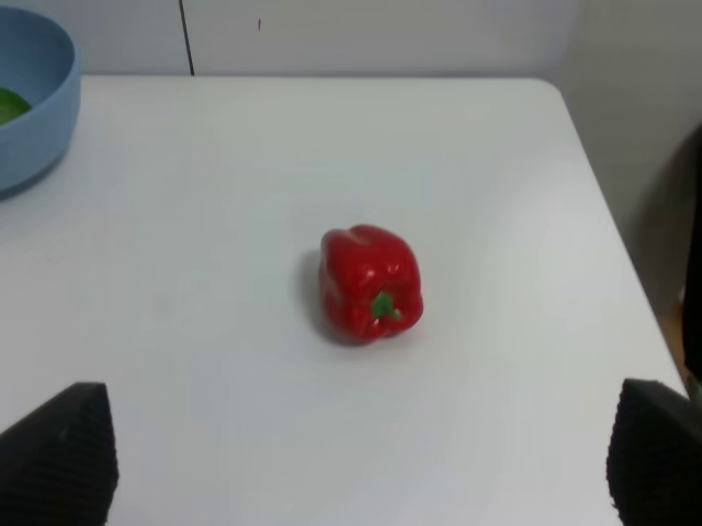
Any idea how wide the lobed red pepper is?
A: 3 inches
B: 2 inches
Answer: A
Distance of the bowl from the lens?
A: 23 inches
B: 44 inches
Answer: A
